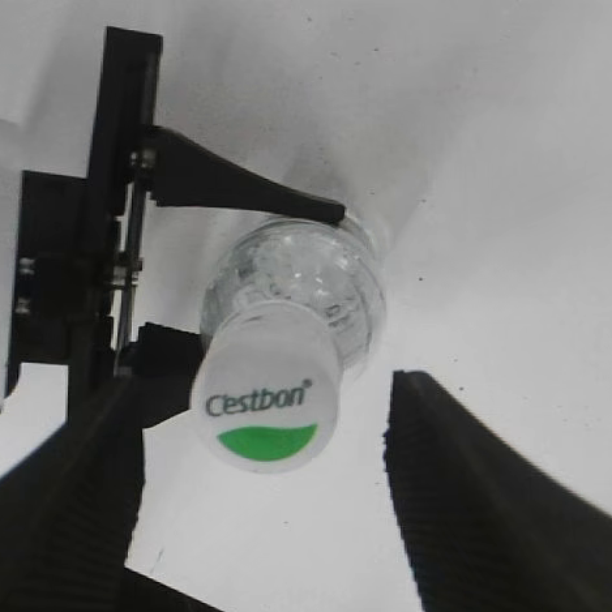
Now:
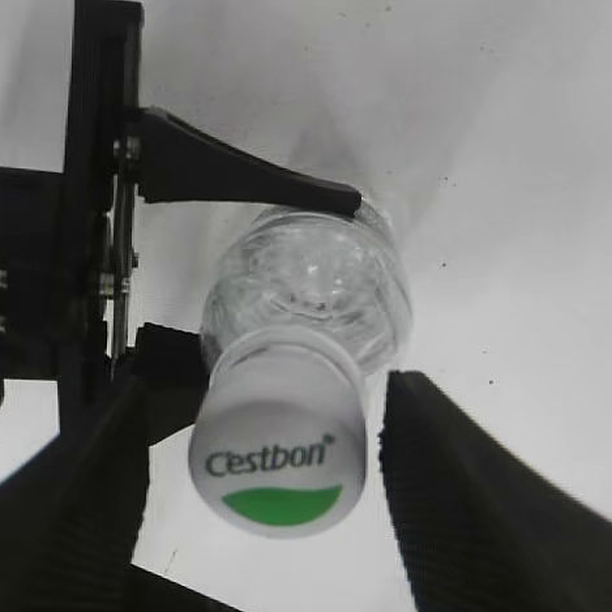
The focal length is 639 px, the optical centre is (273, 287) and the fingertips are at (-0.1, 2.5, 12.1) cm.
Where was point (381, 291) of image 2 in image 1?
[361, 294]
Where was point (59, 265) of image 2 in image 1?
[79, 257]
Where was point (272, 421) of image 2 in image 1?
[262, 368]
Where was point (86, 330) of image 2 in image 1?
[97, 319]
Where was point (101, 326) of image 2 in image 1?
[108, 321]
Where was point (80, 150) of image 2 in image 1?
[101, 160]
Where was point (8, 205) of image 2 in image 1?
[39, 203]
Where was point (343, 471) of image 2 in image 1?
[319, 411]
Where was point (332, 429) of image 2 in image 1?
[310, 375]
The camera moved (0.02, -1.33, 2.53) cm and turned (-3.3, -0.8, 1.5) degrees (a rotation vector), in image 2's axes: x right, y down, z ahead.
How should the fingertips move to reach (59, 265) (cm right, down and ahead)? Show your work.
Match in image 1: (79, 257)
Lens distortion: small
Corrected for the turn = (79, 257) rotated by (3.3, 0.8, -1.5) degrees = (87, 225)
Shift in y = 225 - 265 = -40 px
Pixels from centre = 225 - 287 = -62 px
Depth = (focal length × move down - pixels from centre × move ahead) / shift = (639 × (-1.33) - (-62) × 2.53) / (-40) = (-849.87 - (-156.86)) / (-40) = -693.01 / (-40) = 17.3 cm
Right of the camera = (x - centre x) × depth / focal length = (59 - 273) × 17.3 / 639 = -5.8 cm
Down from the camera = (y - centre y) × depth / focal length = (265 - 287) × 17.3 / 639 = -0.6 cm
From the fingertips = (right, down, depth) - fingertips = (-5.8, -0.6, 17.3) - (-0.1, 2.5, 12.1) = (-5.7, -3.1, 5.2) cm
Between the fingers? no
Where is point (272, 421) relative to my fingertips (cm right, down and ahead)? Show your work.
Match in image 1: (262, 368)
Lens distortion: small
Corrected for the turn = (262, 368) rotated by (3.3, 0.8, -1.5) degrees = (273, 331)
Shift in y = 331 - 421 = -90 px
Pixels from centre = 331 - 287 = 44 px
Depth = (focal length × move down - pixels from centre × move ahead) / shift = (639 × (-1.33) - 44 × 2.53) / (-90) = (-849.87 - 111.32) / (-90) = -961.19 / (-90) = 10.7 cm
Right of the camera = (x - centre x) × depth / focal length = (272 - 273) × 10.7 / 639 = 0.0 cm
Down from the camera = (y - centre y) × depth / focal length = (421 - 287) × 10.7 / 639 = 2.2 cm
From the fingertips = (right, down, depth) - fingertips = (0.0, 2.2, 10.7) - (-0.1, 2.5, 12.1) = (0.1, -0.3, -1.4) cm
Between the fingers? yes
